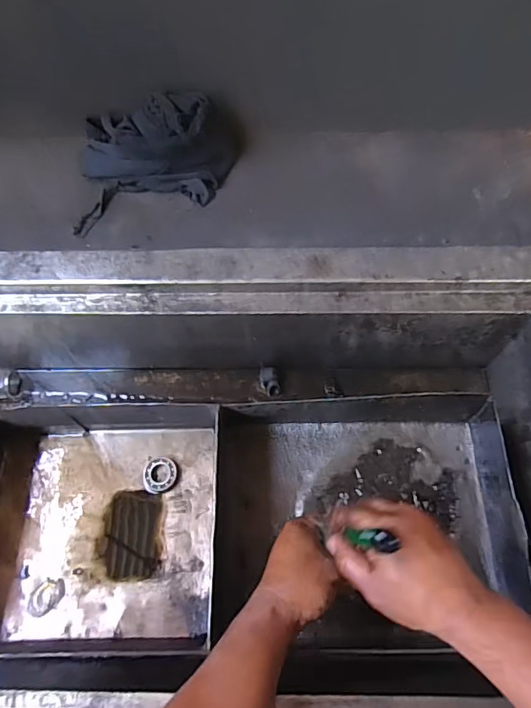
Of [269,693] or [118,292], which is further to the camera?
[118,292]

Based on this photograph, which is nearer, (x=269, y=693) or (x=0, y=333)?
(x=269, y=693)

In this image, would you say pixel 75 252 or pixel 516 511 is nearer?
pixel 516 511

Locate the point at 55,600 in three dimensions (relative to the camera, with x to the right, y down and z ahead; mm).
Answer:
(-267, 314, 639)

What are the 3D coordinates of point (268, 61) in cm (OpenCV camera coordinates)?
(0.4, -38.9, 63.1)

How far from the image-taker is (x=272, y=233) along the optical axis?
60.6cm

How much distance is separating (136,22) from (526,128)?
52.5 cm

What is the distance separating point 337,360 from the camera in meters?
0.711

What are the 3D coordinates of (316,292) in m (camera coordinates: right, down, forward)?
(0.063, -0.077, 0.599)

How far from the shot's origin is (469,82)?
0.622 m

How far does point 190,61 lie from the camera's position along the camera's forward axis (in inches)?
24.29

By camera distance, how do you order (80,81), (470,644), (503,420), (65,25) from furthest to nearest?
1. (503,420)
2. (80,81)
3. (65,25)
4. (470,644)

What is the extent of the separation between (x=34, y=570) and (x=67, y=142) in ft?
1.872

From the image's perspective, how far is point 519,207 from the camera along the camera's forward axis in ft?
1.982

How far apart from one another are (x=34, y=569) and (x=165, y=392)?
288 millimetres

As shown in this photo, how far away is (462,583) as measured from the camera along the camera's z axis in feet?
1.344

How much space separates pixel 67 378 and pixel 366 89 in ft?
2.045

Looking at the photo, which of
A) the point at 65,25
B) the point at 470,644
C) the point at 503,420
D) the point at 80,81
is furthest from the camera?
the point at 503,420

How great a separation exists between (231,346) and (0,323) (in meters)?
0.317

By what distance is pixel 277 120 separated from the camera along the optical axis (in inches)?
25.70

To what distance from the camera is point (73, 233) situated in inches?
24.33

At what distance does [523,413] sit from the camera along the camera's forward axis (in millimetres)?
629

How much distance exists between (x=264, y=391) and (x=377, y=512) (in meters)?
0.315
